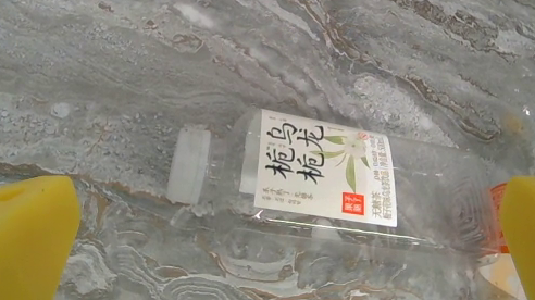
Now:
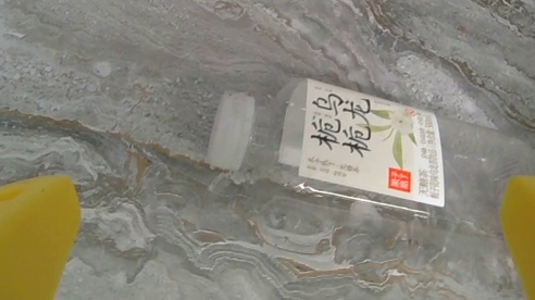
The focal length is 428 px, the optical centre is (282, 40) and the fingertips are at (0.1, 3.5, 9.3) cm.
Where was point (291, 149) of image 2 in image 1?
[250, 178]
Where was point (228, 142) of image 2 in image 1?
[186, 177]
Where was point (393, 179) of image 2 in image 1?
[346, 204]
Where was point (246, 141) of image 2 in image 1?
[202, 175]
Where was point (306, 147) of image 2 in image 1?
[260, 177]
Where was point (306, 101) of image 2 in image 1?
[260, 132]
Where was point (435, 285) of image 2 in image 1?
out of view
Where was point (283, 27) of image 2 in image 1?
[241, 57]
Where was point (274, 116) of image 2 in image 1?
[231, 147]
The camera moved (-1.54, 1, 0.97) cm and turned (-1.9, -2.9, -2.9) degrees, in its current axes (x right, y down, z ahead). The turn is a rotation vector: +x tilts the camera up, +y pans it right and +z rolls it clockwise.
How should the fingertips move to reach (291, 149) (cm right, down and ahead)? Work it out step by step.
Same point in image 1: (250, 178)
Lens distortion: small
Corrected for the turn = (250, 178) rotated by (1.9, 2.9, 2.9) degrees = (265, 161)
Disparity in x = 265 − 291 = -26 px
Pixels from centre = 265 − 282 = -17 px
Depth = (focal length × move right − pixels from centre × move ahead) ÷ disparity = (428 × (-1.54) − (-17) × 0.97) ÷ (-26) = (-659.12 − (-16.49)) ÷ (-26) = -642.63 ÷ (-26) = 24.7 cm
Right of the camera = (x − centre x) × depth ÷ focal length = (291 − 282) × 24.7 ÷ 428 = 0.5 cm
Down from the camera = (y − centre y) × depth ÷ focal length = (149 − 40) × 24.7 ÷ 428 = 6.3 cm
Offset = (right, down, depth) − fingertips = (0.5, 6.3, 24.7) − (0.1, 3.5, 9.3) = (0.4, 2.8, 15.4) cm
Would closing now pinch that exact spot? no
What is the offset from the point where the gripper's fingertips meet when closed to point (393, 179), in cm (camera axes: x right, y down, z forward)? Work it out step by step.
Same point in image 1: (346, 204)
Lens distortion: small
Corrected for the turn = (346, 204) rotated by (1.9, 2.9, 2.9) degrees = (359, 193)
Disparity in x = 359 − 393 = -34 px
Pixels from centre = 359 − 282 = 77 px
Depth = (focal length × move right − pixels from centre × move ahead) ÷ disparity = (428 × (-1.54) − 77 × 0.97) ÷ (-34) = (-659.12 − 74.69) ÷ (-34) = -733.81 ÷ (-34) = 21.6 cm
Right of the camera = (x − centre x) × depth ÷ focal length = (393 − 282) × 21.6 ÷ 428 = 5.6 cm
Down from the camera = (y − centre y) × depth ÷ focal length = (179 − 40) × 21.6 ÷ 428 = 7.0 cm
Offset = (right, down, depth) − fingertips = (5.6, 7.0, 21.6) − (0.1, 3.5, 9.3) = (5.5, 3.5, 12.3) cm
Would closing now pinch that exact spot? no
